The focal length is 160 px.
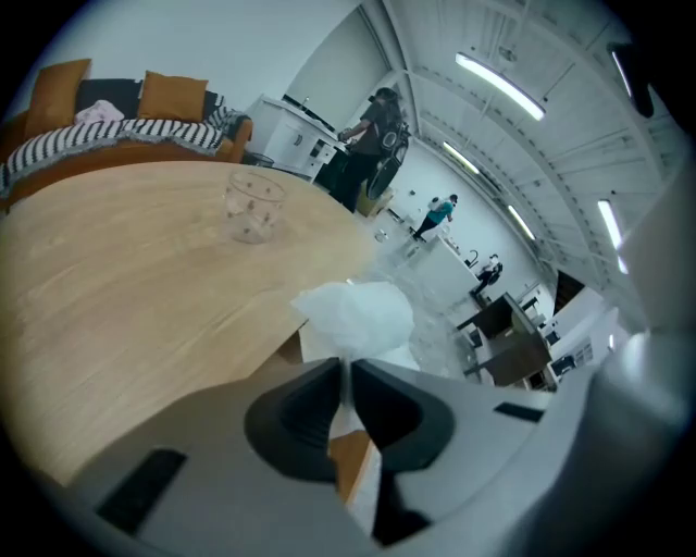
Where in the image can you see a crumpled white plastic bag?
[353,316]

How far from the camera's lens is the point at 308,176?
81.91 inches

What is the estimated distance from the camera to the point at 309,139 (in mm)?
1479

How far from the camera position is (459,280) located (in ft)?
6.411

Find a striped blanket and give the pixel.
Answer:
(109, 133)

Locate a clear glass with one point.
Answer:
(251, 207)

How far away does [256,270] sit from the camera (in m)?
0.205

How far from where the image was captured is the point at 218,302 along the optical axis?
0.482 feet

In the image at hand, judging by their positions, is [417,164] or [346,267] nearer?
[346,267]

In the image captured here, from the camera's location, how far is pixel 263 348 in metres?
0.148

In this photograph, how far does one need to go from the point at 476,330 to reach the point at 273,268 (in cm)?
263.7

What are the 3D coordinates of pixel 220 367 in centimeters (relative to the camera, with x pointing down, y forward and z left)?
(7.8, 11.2, 11.0)

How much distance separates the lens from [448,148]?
129.86 inches

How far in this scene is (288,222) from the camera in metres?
0.333

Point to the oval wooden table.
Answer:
(121,282)

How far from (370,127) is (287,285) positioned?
1677 millimetres

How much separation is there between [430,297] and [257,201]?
2.093 metres

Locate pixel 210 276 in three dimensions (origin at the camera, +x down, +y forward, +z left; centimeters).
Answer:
(-0.2, 15.8, 15.7)

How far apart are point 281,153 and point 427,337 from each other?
7.327 ft

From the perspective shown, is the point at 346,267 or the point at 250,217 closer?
the point at 250,217

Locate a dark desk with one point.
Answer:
(511, 338)

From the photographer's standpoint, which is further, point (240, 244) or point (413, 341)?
point (413, 341)
